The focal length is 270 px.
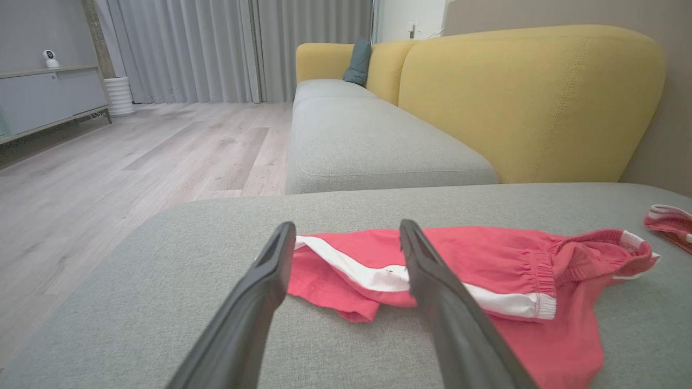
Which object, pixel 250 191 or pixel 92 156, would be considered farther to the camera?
pixel 92 156

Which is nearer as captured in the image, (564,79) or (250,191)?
(564,79)

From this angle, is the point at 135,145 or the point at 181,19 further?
the point at 181,19

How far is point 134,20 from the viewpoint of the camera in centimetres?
289.1

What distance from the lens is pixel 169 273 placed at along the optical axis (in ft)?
0.95

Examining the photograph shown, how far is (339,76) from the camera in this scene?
8.547ft

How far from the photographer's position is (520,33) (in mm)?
714

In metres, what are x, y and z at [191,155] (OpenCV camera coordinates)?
(-0.998, -0.332, 1.693)

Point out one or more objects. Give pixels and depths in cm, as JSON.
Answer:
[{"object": "yellow backrest", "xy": [519, 102], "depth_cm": 67.8}, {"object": "garment", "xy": [486, 260], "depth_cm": 24.2}]

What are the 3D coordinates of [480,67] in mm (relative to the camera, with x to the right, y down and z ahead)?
(429, -443, 827)

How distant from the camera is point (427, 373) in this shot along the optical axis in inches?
7.82

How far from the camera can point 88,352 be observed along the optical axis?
21.3 cm

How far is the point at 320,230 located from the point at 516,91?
0.68m

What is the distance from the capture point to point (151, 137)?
6.579ft

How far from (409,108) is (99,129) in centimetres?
260.1

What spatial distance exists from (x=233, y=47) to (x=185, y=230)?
359.6 centimetres

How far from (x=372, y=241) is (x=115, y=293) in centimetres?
28.3

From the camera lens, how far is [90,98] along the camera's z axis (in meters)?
2.12
